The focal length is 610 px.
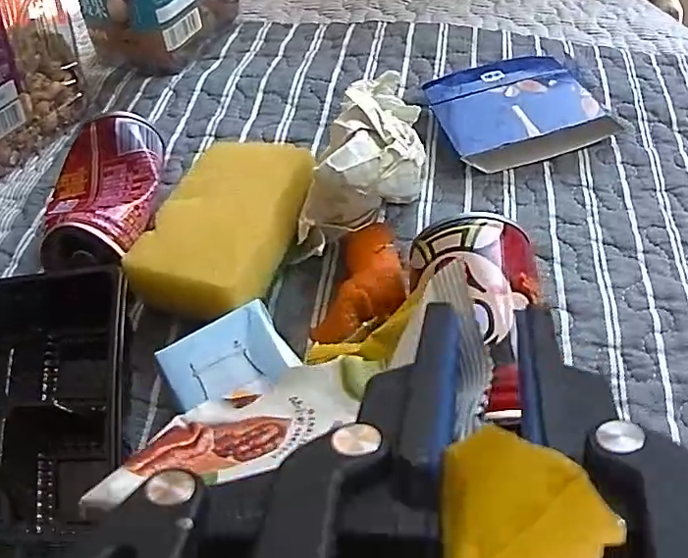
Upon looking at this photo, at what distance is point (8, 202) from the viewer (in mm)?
315

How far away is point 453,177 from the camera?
307 mm

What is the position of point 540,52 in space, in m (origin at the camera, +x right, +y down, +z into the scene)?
(0.124, -0.146, 0.354)

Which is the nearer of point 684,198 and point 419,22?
point 684,198

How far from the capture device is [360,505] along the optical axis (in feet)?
0.26

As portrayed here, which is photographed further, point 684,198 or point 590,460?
point 684,198

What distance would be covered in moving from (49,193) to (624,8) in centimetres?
42.1

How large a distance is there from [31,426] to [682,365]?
0.27 meters

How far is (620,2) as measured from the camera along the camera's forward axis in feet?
1.30

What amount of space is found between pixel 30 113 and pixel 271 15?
188mm

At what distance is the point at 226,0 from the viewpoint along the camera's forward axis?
0.38 m

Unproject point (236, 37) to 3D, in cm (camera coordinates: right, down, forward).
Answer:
(-8.1, -16.2, 39.3)

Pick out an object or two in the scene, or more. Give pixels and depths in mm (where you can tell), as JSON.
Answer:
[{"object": "black tray", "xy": [15, 397]}, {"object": "printed sachet", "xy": [220, 442]}, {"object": "crumpled tissue", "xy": [367, 157], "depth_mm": 244}, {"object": "dented red can", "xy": [99, 192], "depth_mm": 276}, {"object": "orange peel", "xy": [367, 286], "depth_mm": 240}, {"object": "yellow sponge", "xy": [220, 226], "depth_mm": 248}]

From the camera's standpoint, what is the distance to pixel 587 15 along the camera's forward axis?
1.251 ft

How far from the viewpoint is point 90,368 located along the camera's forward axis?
0.792ft

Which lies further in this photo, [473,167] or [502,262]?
[473,167]

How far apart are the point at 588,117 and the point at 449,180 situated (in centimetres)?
8.4

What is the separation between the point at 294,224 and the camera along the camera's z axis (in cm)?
25.9
